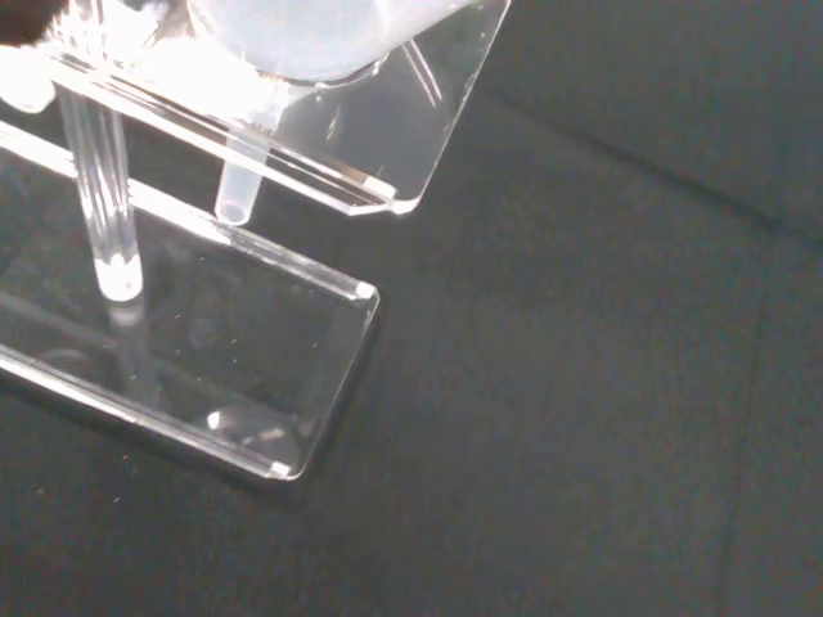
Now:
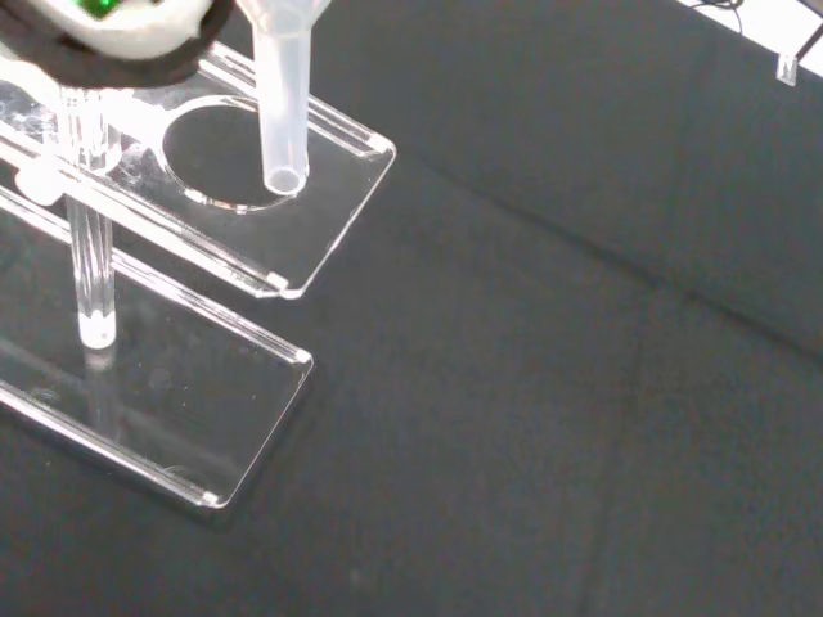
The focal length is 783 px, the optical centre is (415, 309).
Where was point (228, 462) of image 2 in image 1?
[296, 424]
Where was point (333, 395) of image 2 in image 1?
[407, 335]
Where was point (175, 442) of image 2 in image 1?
[227, 407]
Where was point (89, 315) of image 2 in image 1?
[107, 261]
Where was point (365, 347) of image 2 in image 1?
[439, 275]
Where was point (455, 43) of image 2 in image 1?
out of view
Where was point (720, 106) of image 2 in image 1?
out of view
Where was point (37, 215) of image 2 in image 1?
[34, 144]
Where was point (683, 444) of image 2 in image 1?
out of view
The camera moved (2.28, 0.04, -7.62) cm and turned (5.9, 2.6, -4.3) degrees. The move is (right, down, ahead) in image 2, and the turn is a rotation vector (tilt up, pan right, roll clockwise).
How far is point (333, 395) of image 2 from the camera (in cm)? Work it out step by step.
In image 1: (407, 335)
Lens distortion: small
Without the rotation = (407, 335) rotated by (-5.9, -2.6, 4.3) degrees = (366, 414)
Disparity in x = 366 - 333 = 33 px
Pixels from centre = 366 - 415 = -49 px
Depth = (focal length * move right - pixels from centre * move ahead) / disparity = (783 * 2.28 - (-49) * (-7.62)) / 33 = (1785.24 - 373.38) / 33 = 1411.86 / 33 = 42.8 cm
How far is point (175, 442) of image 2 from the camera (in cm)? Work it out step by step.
In image 1: (227, 407)
Lens distortion: small
Without the rotation = (227, 407) rotated by (-5.9, -2.6, 4.3) degrees = (175, 476)
Disparity in y = 476 - 442 = 34 px
Pixels from centre = 476 - 309 = 167 px
Depth = (focal length * move down - pixels from centre * move ahead) / disparity = (783 * 0.04 - 167 * (-7.62)) / 34 = (31.32 - (-1272.54)) / 34 = 1303.86 / 34 = 38.3 cm
